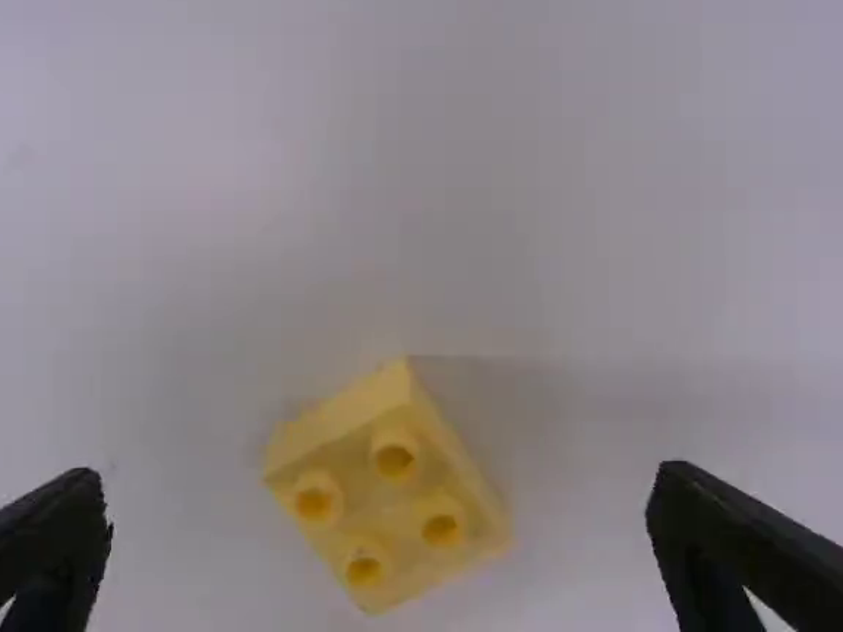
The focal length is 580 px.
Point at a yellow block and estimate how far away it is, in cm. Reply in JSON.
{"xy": [397, 496], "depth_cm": 10.0}
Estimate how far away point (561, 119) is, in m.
0.103
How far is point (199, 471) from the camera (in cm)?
12.4
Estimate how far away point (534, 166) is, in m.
0.106
